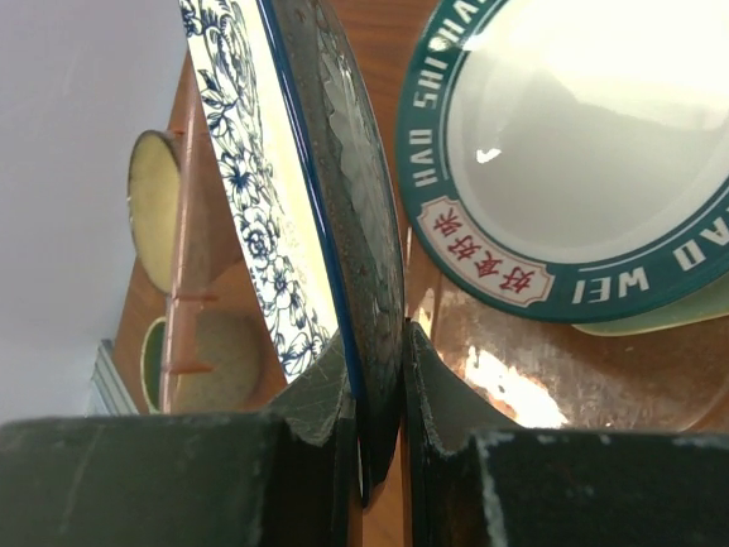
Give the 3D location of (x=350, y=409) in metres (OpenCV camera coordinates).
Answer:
(-0.002, 0.022, 0.082)

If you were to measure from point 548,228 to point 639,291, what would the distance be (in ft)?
0.166

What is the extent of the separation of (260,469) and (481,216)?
237 mm

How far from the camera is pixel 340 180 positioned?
100 millimetres

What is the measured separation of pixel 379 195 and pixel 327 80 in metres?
0.031

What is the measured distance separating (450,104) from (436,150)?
0.026 meters

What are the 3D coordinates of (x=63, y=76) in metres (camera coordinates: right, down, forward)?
(-0.372, -0.244, 0.624)

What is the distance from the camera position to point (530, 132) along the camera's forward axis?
0.230 meters

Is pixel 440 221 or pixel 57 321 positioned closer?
pixel 440 221

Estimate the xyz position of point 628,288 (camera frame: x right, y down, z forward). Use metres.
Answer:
(0.108, 0.006, 0.197)

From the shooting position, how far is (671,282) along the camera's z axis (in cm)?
18.5

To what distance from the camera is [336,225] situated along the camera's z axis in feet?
0.307

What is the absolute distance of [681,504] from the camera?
3.0cm

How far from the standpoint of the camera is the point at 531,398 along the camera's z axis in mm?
296

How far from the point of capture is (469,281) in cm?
25.1

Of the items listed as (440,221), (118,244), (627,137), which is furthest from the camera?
(118,244)

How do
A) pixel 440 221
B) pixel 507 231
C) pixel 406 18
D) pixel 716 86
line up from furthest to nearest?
pixel 406 18, pixel 440 221, pixel 507 231, pixel 716 86

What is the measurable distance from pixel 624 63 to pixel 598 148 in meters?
0.036

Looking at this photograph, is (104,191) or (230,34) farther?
(104,191)

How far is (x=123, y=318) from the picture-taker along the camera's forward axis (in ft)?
2.579

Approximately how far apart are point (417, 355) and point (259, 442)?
7.9cm

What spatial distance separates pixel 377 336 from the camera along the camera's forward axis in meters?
0.104

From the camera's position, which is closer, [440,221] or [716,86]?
[716,86]
